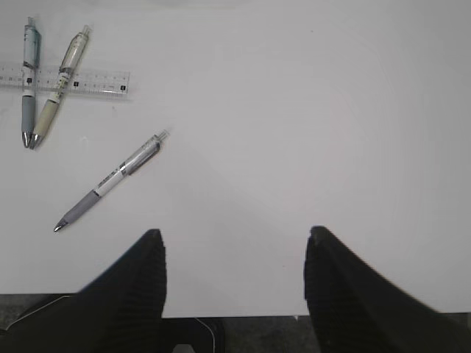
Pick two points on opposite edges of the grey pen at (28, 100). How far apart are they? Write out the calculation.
Real size ≈ 14.8 cm
Opposite edges: (26, 147), (33, 19)
Size in pixels = √((33 − 26)² + (147 − 19)²) = 128 px
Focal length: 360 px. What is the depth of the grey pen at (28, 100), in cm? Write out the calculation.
Depth = focal length × real size / size in pixels = 360 × 14.8 / 128 = 41.6 cm
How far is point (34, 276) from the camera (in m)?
0.363
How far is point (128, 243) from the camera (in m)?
0.371
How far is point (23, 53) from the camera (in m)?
0.396
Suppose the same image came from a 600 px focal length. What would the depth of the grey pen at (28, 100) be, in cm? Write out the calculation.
Depth = focal length × real size / size in pixels = 600 × 14.8 / 128 = 69.4 cm
